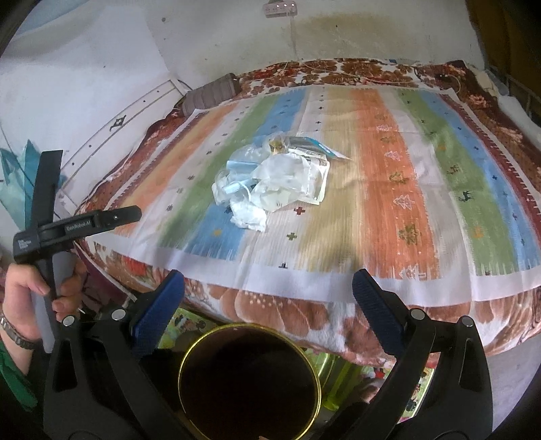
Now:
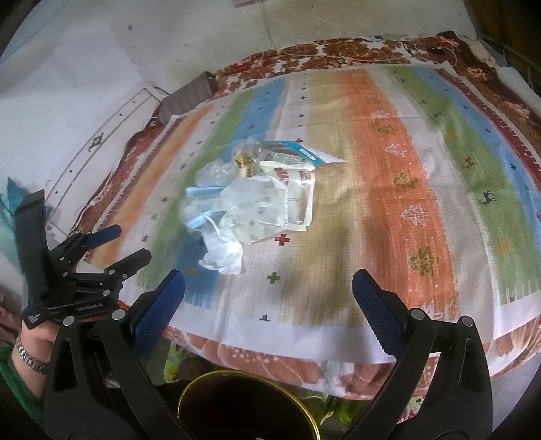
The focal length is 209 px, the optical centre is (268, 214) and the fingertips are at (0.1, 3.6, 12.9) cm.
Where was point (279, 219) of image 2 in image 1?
[302, 188]
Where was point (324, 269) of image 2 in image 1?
[332, 231]
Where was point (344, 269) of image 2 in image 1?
[347, 232]
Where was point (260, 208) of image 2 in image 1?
[288, 180]
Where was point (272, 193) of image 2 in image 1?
[298, 169]
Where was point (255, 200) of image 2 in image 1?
[285, 174]
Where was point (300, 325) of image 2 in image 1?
[312, 272]
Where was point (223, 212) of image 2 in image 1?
[258, 179]
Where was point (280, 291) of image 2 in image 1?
[297, 246]
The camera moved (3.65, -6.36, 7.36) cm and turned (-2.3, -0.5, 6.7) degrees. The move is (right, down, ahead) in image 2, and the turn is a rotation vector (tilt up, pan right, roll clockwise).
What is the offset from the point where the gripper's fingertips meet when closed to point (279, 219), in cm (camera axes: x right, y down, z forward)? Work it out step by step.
Same point in image 1: (302, 188)
Lens distortion: small
With the camera's turn undone = (302, 188) rotated by (2.3, 0.5, -6.7) degrees = (300, 175)
Shift in y = 175 − 219 = -44 px
Pixels from centre = 175 − 214 = -39 px
Depth = (focal length × move down − pixels from centre × move ahead) / shift = (209 × (-6.36) − (-39) × 7.36) / (-44) = (-1329.24 − (-287.04)) / (-44) = -1042.2 / (-44) = 23.7 cm
Right of the camera = (x − centre x) × depth / focal length = (279 − 268) × 23.7 / 209 = 1.2 cm
Down from the camera = (y − centre y) × depth / focal length = (219 − 214) × 23.7 / 209 = 0.6 cm
Offset = (right, down, depth) − fingertips = (1.2, 0.6, 23.7) − (0.1, 3.6, 12.9) = (1.1, -3.0, 10.8) cm
Between the fingers? no
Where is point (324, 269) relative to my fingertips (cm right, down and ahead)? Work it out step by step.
Same point in image 1: (332, 231)
Lens distortion: small
With the camera's turn undone = (332, 231) rotated by (2.3, 0.5, -6.7) degrees = (335, 215)
Shift in y = 215 − 269 = -54 px
Pixels from centre = 215 − 214 = 1 px
Depth = (focal length × move down − pixels from centre × move ahead) / shift = (209 × (-6.36) − 1 × 7.36) / (-54) = (-1329.24 − 7.36) / (-54) = -1336.6 / (-54) = 24.8 cm
Right of the camera ≈ 6.9 cm
Down from the camera ≈ 6.9 cm
Offset = (right, down, depth) − fingertips = (6.9, 6.9, 24.8) − (0.1, 3.6, 12.9) = (6.8, 3.3, 11.9) cm
Between the fingers? no
